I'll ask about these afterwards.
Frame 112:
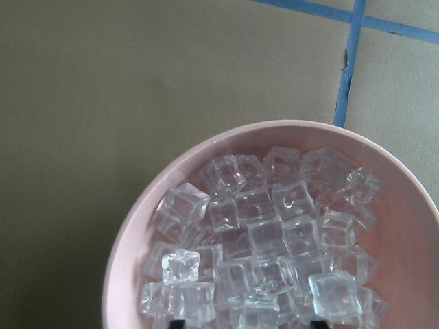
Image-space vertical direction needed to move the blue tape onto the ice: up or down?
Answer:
down
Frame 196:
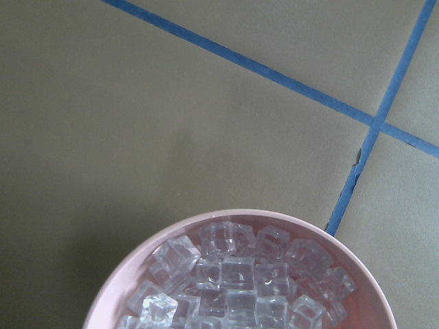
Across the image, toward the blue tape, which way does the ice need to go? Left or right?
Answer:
right
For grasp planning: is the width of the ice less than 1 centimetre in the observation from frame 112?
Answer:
nope
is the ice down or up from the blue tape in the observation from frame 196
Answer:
down
